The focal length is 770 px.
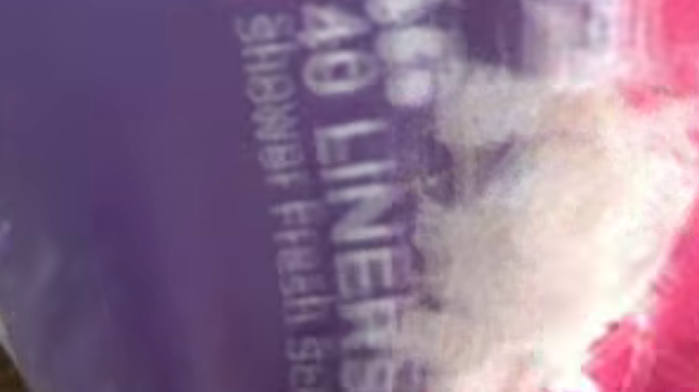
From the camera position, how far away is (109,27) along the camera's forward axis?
0.06 m

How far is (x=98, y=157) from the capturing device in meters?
0.06

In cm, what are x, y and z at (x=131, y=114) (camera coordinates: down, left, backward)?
(-0.7, 1.8, -6.3)

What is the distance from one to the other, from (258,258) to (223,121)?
12 mm

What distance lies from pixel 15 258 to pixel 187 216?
1.6 centimetres

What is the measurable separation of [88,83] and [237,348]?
0.085ft

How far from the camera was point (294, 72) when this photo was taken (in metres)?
0.07

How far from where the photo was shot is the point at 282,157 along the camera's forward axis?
0.216 ft

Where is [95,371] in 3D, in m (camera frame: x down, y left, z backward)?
(0.015, 0.022, -0.064)

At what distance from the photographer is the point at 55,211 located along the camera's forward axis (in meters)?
0.06

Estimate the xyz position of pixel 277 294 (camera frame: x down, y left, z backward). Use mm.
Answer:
(9, 6, -67)

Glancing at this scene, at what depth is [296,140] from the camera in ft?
0.22

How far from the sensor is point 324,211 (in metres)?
0.07

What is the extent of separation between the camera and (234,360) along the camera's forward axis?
0.07m

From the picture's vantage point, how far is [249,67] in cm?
6.5
